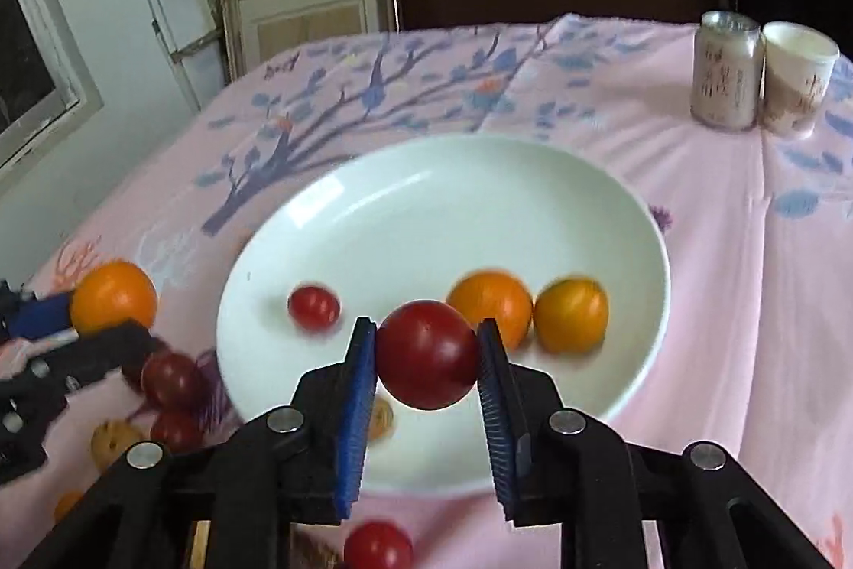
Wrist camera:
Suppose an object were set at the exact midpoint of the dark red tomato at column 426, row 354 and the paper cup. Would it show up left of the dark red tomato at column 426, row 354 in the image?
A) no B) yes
A) no
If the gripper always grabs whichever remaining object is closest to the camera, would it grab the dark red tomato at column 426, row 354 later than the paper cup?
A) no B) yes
A) no
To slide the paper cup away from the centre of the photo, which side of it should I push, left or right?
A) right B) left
B) left
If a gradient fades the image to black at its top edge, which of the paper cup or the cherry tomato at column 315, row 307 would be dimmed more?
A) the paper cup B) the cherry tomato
A) the paper cup
